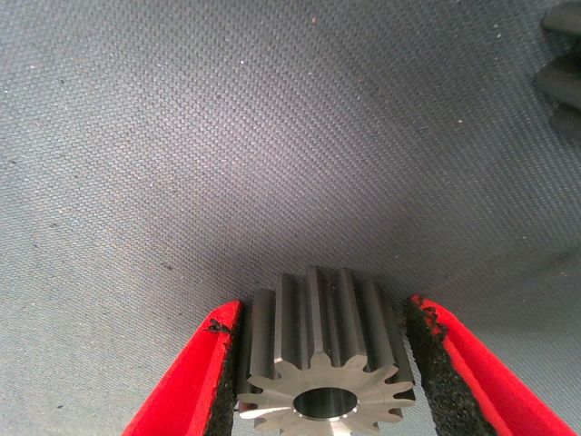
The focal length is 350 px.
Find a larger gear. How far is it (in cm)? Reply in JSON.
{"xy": [325, 371], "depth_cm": 7.2}
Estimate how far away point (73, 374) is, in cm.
10.8
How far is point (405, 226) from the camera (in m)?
0.08
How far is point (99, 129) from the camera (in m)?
0.07
